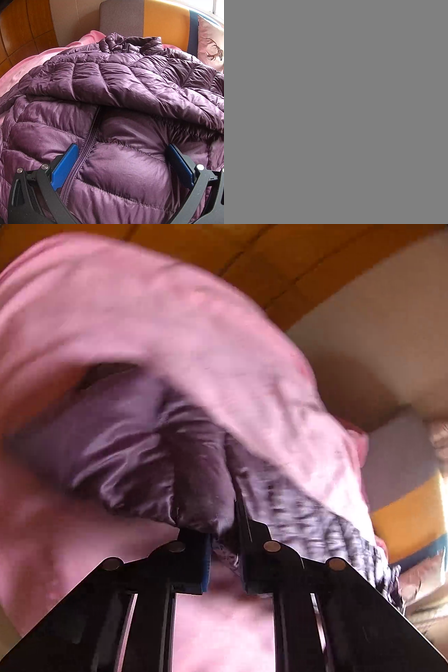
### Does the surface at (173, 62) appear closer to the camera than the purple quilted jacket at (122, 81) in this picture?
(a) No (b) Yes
a

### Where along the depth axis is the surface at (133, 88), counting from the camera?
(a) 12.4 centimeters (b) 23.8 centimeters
a

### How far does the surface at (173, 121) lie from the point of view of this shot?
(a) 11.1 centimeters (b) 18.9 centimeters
a

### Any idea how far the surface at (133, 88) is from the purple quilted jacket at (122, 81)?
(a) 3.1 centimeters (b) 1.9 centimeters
b

